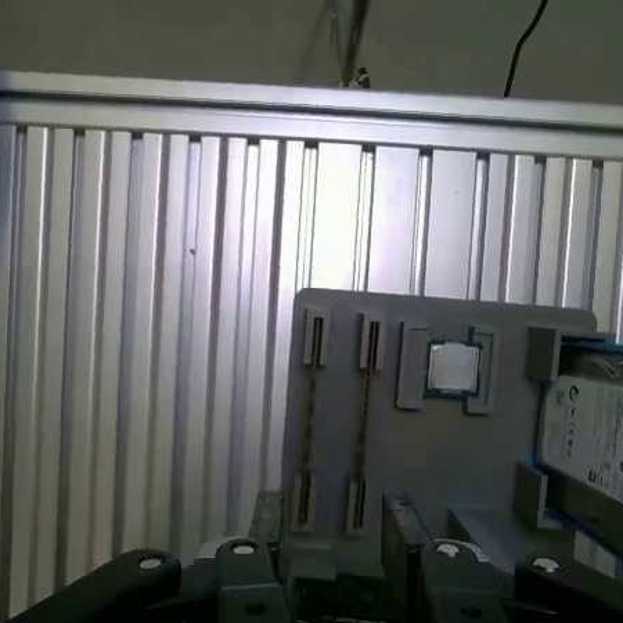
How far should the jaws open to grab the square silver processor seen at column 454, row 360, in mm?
~32 mm

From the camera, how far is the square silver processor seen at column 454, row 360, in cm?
~35.7 cm

